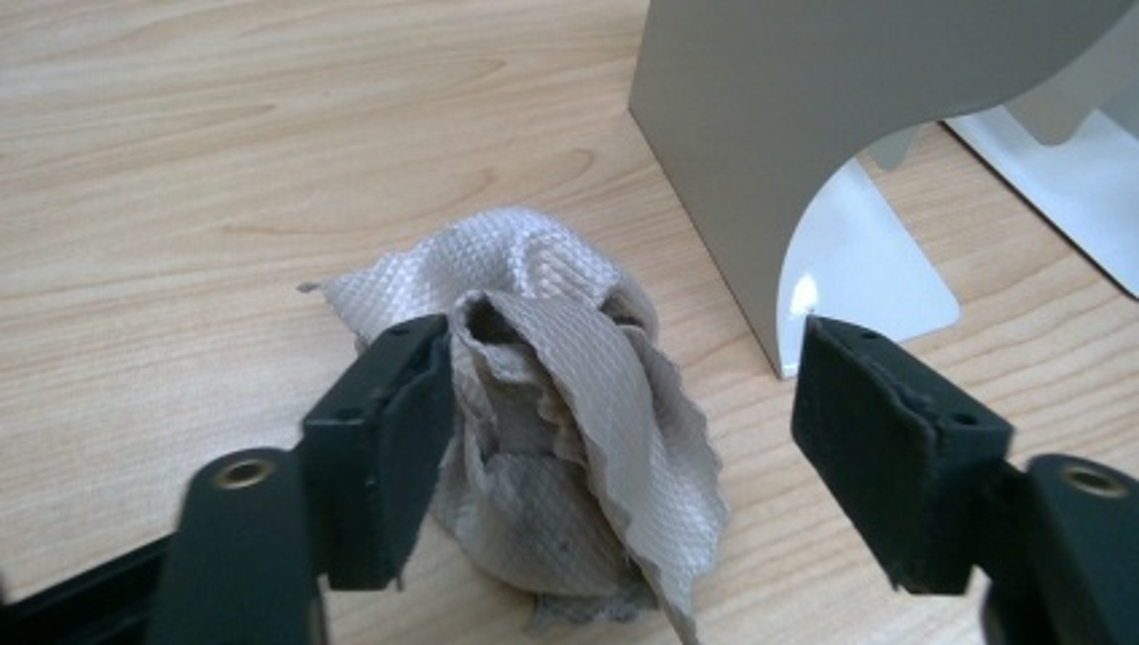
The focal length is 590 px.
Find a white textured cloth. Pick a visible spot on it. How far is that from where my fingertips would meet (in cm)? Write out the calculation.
Where the fingertips would meet: at (619, 361), depth ≈ 11.4 cm
White textured cloth: at (584, 509), depth ≈ 14.5 cm
Ahead = object depth - fingertip depth = 14.5 - 11.4 = 3.1 cm
Right of the fingertips ≈ -0.6 cm
Down from the fingertips ≈ 3.9 cm
Distance = sqrt(ahead^2 + right^2 + down^2) = sqrt(3.1^2 + (-0.6)^2 + 3.9^2) = 5.0 cm
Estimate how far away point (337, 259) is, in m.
0.204
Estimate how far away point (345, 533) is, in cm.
7.0
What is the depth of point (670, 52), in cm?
21.3
